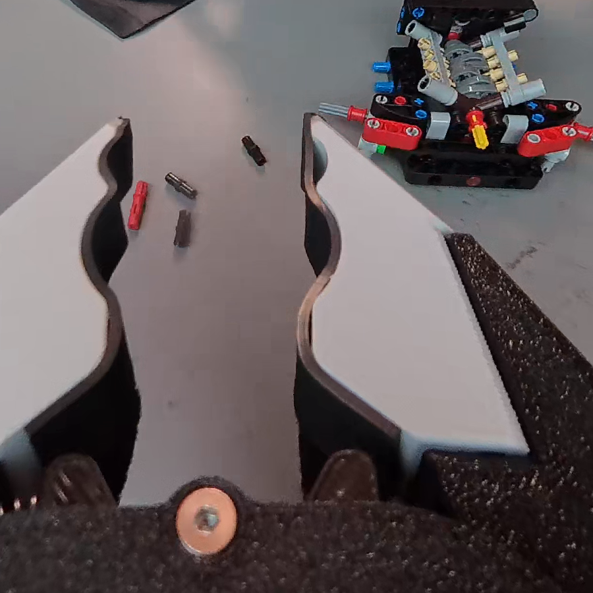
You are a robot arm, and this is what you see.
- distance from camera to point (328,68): 26.8 centimeters
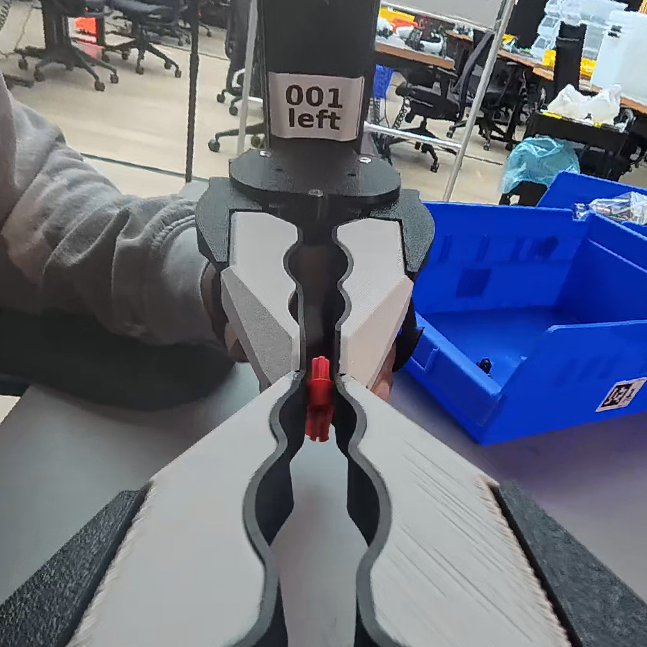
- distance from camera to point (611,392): 42.3 centimeters
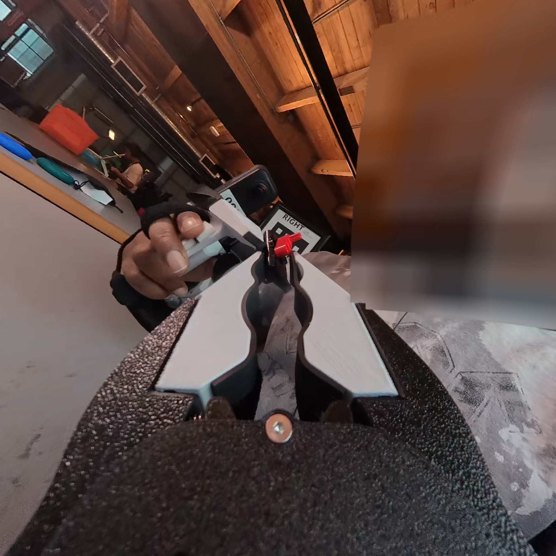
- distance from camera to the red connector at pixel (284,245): 14.4 centimeters
